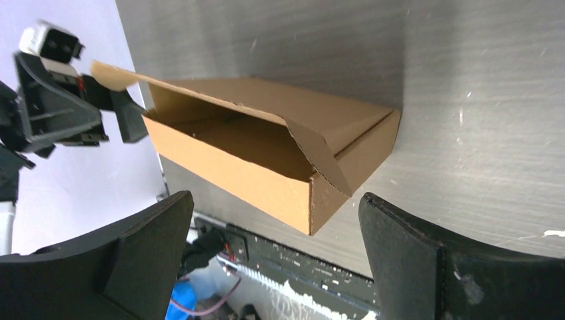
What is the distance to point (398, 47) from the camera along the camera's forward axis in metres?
0.324

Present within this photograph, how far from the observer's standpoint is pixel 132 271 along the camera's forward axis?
90 mm

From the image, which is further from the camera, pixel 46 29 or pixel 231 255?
pixel 231 255

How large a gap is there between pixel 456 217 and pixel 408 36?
220mm

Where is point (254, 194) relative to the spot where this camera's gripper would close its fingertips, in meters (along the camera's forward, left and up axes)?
(0.129, 0.020, -0.012)

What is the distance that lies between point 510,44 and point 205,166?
1.041 feet

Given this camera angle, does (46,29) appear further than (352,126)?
Yes

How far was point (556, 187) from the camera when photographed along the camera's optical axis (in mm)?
276

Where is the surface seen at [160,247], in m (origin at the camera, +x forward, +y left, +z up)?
(0.110, 0.046, -0.032)

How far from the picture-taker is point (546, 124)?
10.46 inches

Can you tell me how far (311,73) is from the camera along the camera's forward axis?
0.408 metres

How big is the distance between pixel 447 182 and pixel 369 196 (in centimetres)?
25.8

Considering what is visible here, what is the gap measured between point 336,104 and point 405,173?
5.11 inches

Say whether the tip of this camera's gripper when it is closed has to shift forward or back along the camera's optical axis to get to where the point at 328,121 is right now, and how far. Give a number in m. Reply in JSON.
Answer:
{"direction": "forward", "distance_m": 0.103}

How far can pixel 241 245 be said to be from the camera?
2.220 feet

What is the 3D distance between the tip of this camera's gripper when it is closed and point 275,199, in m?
0.113

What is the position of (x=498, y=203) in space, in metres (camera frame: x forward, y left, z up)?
(0.313, -0.241, -0.043)

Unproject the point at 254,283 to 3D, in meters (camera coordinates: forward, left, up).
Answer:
(0.708, 0.061, -0.294)

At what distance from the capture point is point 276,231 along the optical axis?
1.915ft

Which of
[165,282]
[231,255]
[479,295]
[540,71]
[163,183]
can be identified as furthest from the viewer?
[163,183]

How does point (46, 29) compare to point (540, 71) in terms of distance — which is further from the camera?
point (46, 29)

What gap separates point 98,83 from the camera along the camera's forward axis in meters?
0.390

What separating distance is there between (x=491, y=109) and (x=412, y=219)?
0.261 meters

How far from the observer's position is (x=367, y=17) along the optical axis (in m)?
0.334

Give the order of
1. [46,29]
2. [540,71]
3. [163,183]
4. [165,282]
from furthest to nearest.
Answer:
[163,183] → [46,29] → [540,71] → [165,282]

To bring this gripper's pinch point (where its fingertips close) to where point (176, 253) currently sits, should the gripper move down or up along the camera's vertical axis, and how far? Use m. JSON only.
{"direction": "down", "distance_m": 0.022}

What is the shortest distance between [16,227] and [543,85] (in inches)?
37.59
